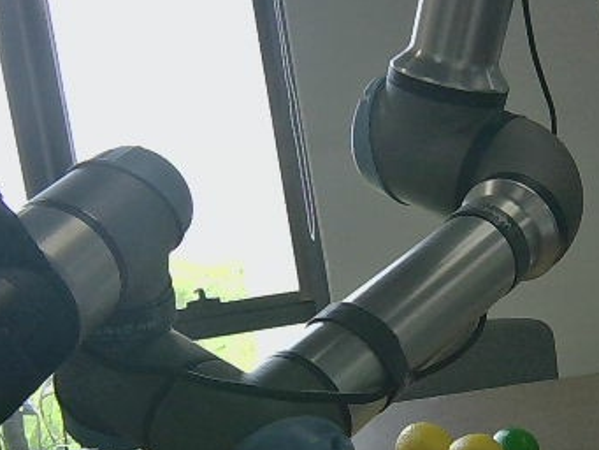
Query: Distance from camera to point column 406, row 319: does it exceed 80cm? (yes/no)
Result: No
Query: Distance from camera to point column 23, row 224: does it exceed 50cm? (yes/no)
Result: No
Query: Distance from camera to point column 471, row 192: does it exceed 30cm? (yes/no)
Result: Yes
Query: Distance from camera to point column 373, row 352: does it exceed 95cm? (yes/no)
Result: No
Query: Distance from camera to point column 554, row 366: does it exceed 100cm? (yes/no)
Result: Yes
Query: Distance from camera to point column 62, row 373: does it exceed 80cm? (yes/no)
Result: No
